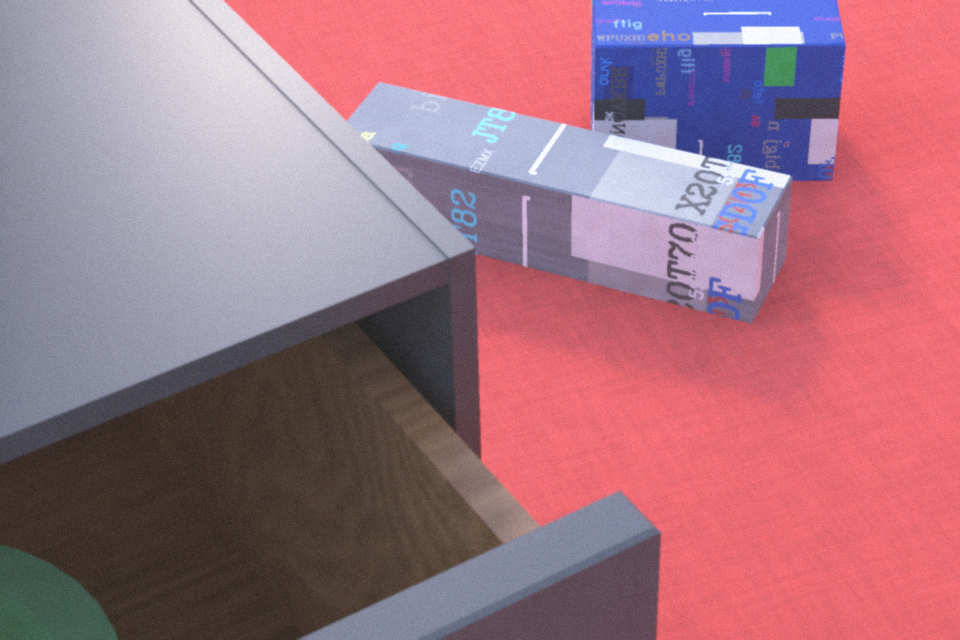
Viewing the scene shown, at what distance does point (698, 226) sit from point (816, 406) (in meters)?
0.08

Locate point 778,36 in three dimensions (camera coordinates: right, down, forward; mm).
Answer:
(123, -116, 903)

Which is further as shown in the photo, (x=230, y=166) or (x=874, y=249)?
(x=874, y=249)

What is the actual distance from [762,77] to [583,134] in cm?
7.9

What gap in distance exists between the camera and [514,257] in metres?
0.90

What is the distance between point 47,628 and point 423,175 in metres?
0.44

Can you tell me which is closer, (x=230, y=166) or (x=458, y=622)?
(x=458, y=622)

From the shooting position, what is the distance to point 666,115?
3.023ft

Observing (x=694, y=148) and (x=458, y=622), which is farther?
(x=694, y=148)

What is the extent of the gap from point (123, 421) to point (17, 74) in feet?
0.52

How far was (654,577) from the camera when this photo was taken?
1.218ft

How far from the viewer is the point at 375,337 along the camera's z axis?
456 millimetres

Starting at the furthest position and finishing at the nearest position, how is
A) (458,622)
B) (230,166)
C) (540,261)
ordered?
(540,261)
(230,166)
(458,622)

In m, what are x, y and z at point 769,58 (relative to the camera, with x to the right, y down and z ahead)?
(0.119, -0.107, 0.902)

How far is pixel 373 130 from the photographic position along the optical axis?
2.962 ft

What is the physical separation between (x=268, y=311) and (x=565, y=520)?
0.07 m

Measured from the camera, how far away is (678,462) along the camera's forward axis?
0.81m

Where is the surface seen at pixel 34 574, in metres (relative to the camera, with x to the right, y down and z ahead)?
(-0.099, 0.056, 0.488)

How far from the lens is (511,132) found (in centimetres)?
90.0

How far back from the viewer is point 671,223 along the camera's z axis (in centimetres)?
85.6

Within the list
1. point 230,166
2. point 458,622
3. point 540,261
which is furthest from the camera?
point 540,261

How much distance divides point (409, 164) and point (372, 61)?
143 millimetres

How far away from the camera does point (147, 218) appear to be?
42.0 cm
